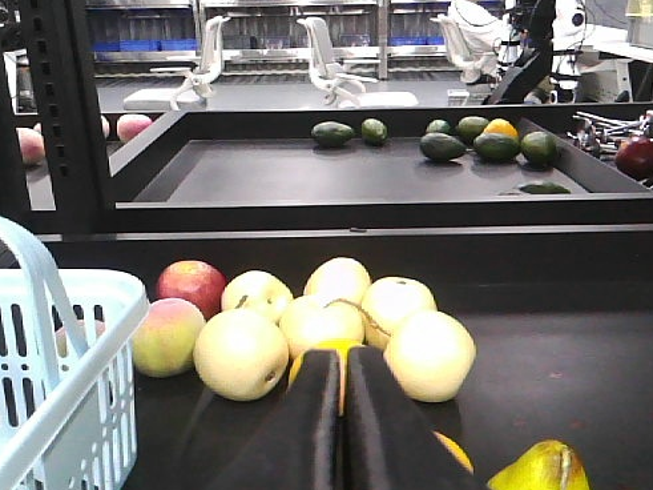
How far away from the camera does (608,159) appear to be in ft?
4.261

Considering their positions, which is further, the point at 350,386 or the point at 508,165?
the point at 508,165

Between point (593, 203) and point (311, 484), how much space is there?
2.963ft

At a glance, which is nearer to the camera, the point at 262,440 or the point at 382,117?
the point at 262,440

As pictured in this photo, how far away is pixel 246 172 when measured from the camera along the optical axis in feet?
4.294

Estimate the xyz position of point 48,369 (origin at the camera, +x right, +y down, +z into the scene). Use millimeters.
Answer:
(-156, 70, 376)

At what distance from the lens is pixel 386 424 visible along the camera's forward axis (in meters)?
0.089

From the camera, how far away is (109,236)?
0.834 meters

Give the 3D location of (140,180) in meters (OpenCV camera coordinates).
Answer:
(-0.337, -0.117, 1.197)

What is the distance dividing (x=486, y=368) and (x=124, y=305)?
0.351m

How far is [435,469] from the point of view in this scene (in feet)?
0.259

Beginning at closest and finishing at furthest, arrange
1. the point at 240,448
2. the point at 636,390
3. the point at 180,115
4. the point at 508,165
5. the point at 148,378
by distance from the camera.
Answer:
the point at 240,448 < the point at 636,390 < the point at 148,378 < the point at 508,165 < the point at 180,115

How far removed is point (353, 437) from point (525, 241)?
746 mm

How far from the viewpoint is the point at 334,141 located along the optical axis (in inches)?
58.41

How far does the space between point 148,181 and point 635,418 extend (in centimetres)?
94.6

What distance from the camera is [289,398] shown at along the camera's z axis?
9.5cm

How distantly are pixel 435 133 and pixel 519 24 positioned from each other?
4.269ft

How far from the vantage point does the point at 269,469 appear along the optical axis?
0.256ft

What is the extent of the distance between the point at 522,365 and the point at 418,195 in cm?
54.2

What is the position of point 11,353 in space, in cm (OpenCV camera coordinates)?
(-25.2, 8.7, 53.7)

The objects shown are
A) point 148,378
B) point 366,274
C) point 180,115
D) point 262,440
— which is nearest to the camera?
point 262,440

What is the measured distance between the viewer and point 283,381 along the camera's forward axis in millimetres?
639

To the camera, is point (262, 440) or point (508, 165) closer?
point (262, 440)
